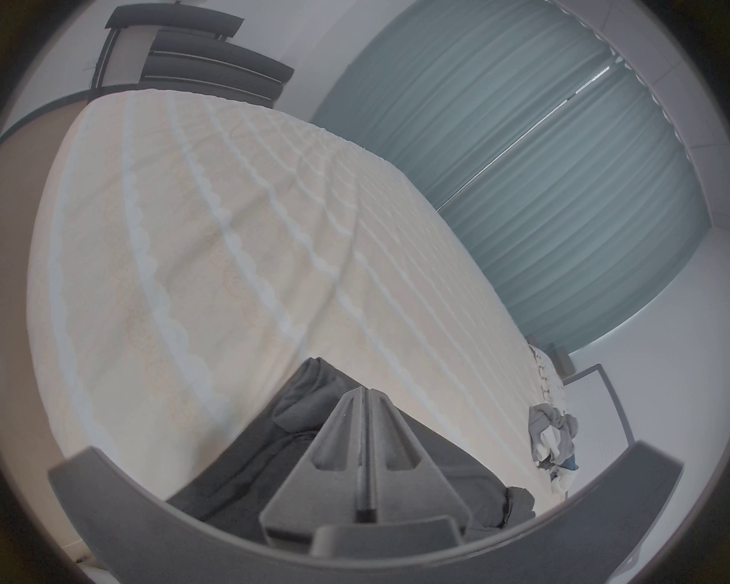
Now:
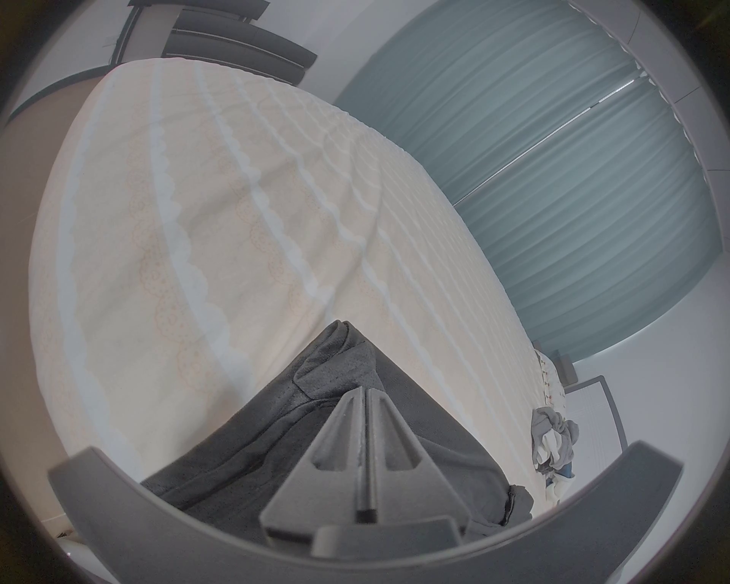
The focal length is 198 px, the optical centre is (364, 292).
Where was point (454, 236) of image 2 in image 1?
[438, 243]
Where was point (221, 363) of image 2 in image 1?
[207, 407]
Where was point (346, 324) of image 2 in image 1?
[318, 361]
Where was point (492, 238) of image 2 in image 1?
[480, 238]
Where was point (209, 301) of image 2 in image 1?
[191, 352]
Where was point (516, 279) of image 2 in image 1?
[506, 277]
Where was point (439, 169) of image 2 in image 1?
[422, 174]
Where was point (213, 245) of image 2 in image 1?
[190, 297]
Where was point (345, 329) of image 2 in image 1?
[318, 366]
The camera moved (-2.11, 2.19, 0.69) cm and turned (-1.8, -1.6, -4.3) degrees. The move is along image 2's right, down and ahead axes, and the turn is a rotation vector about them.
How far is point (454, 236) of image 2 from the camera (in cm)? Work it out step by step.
Match in image 1: (438, 243)
Lens distortion: small
Corrected for the turn = (438, 243) rotated by (1.8, 1.6, 4.3) degrees = (449, 242)
Disparity in y = 242 - 236 = 6 px, too small to triangulate
Estimated depth: about 61.6 cm
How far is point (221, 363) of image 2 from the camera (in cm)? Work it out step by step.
Match in image 1: (207, 407)
Lens distortion: too large to triangulate
Estimated depth: about 8.7 cm
